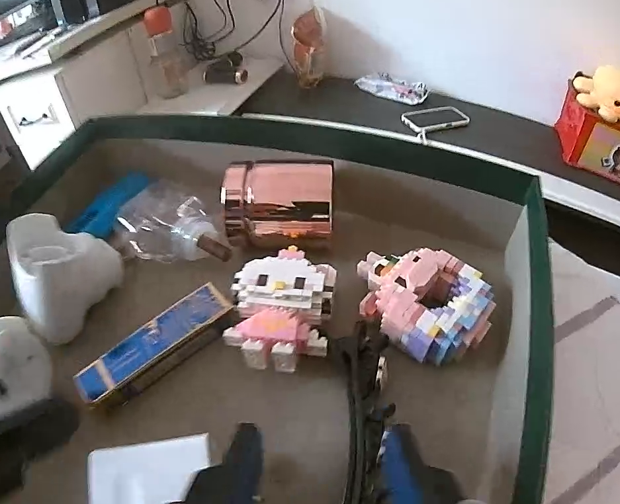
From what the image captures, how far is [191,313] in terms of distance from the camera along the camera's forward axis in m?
0.174

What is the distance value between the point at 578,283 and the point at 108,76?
1.039 meters

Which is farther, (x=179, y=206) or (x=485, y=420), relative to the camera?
(x=179, y=206)

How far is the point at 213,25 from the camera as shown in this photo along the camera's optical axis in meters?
1.082

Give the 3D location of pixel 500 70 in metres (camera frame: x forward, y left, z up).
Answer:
(0.938, -0.495, 0.513)

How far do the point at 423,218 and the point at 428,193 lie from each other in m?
0.016

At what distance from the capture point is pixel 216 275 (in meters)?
0.207

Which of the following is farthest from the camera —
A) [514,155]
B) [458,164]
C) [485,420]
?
[514,155]

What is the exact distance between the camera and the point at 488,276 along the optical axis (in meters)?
0.200

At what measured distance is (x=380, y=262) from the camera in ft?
0.612

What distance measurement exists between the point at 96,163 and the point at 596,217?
894 mm

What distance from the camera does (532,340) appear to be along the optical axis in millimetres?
130

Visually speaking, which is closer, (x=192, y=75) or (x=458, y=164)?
(x=458, y=164)

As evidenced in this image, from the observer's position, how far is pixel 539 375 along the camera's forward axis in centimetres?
11.3

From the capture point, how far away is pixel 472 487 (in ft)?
0.423

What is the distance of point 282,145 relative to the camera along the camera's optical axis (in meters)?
0.218

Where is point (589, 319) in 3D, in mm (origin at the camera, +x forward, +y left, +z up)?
(180, -149, -29)

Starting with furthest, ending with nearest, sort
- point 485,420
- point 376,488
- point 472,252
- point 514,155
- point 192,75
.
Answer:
1. point 192,75
2. point 514,155
3. point 472,252
4. point 485,420
5. point 376,488

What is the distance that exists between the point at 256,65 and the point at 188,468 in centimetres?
116.1

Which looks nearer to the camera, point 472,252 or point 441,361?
point 441,361

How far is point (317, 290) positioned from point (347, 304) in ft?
0.099

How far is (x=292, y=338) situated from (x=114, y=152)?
0.634 ft

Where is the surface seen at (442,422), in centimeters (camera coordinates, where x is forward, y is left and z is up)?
(14.9, -5.4, -6.8)
